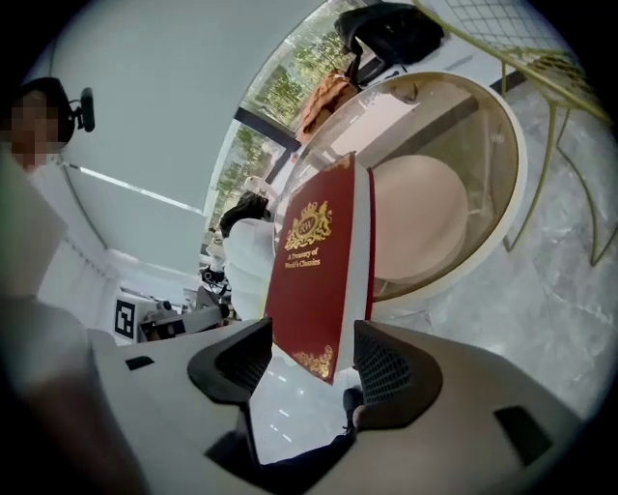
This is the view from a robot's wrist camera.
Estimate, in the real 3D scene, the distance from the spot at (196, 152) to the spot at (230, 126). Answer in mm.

Measured point to point, the spot at (196, 152) and the spot at (230, 126) are 272 millimeters apart.

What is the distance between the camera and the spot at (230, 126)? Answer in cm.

In this image, the depth of the spot at (230, 126) is roughly 57.0 centimeters.

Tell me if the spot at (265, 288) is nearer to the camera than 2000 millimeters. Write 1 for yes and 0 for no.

1

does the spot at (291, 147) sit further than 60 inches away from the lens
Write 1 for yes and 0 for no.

0

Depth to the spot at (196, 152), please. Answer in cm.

From where the picture was taken, the spot at (196, 152) is about 63.6 centimeters away.

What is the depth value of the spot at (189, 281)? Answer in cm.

From where the picture was taken, the spot at (189, 281) is about 206.3 centimeters away.

